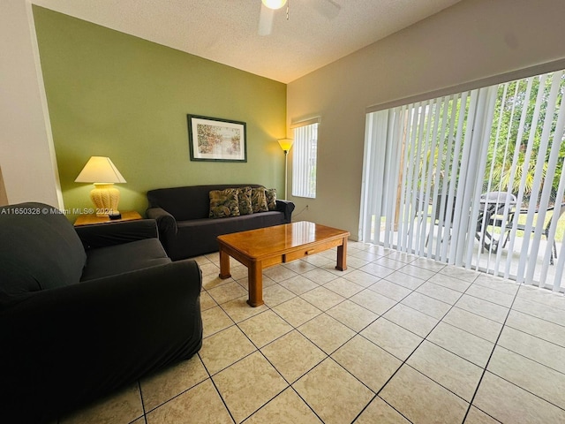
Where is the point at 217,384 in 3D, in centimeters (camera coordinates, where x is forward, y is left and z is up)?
(114, 33, -88)

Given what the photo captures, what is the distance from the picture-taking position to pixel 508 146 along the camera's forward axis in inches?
81.8

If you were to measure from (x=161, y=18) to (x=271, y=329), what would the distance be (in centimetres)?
327

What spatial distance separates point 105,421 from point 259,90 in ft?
14.0

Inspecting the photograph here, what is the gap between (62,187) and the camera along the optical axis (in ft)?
8.41

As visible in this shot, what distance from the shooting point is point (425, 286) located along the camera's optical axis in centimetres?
212

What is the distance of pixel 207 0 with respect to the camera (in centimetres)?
215

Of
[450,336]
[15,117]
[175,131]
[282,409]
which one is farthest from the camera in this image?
[175,131]

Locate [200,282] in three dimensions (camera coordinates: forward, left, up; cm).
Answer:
(117, 43, -37)

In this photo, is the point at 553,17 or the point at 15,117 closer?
the point at 553,17

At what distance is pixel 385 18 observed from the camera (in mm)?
2424

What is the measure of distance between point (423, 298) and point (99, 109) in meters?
3.97

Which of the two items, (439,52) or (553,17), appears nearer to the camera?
(553,17)

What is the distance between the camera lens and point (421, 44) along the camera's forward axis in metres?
2.50

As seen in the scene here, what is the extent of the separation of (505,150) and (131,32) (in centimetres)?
424

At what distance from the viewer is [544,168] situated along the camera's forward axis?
191 cm

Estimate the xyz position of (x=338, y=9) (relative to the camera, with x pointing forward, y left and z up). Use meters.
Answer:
(2.24, -0.56, 2.02)

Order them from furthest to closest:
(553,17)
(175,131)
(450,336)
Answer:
(175,131), (553,17), (450,336)

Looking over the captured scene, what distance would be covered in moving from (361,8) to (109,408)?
11.7 ft

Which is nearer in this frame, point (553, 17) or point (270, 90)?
point (553, 17)

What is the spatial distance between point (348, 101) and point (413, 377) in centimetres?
329

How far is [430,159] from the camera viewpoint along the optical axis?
2559mm

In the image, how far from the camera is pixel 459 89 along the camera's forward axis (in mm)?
2262
